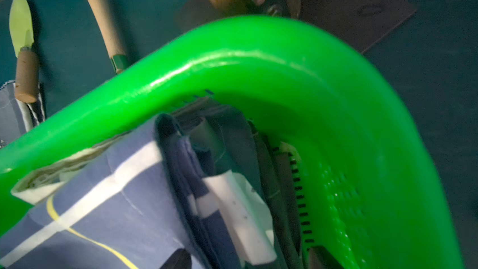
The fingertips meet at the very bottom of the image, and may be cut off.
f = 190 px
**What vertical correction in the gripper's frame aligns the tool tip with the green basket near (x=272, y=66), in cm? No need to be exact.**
8 cm up

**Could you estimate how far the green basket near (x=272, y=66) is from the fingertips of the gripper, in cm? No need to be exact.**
roughly 9 cm

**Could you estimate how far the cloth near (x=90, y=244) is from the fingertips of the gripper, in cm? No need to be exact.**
roughly 10 cm

